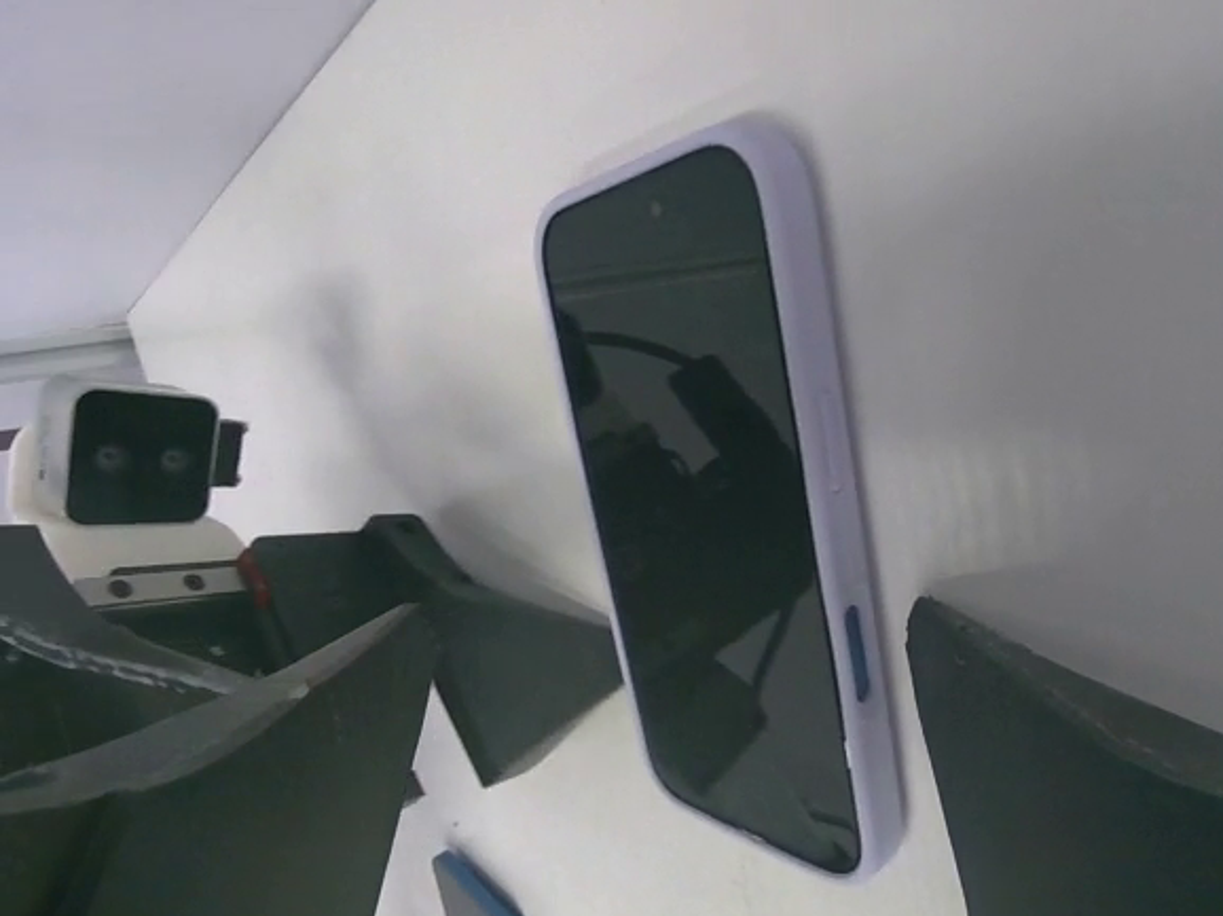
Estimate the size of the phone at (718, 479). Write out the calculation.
Actual span ≈ 15.2 cm
Edge pixels: (663, 151), (780, 848)
Apparent span = √((780 - 663)² + (848 - 151)²) = 707 px
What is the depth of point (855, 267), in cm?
14.1
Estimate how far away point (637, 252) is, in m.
0.17
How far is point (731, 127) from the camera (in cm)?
14.2
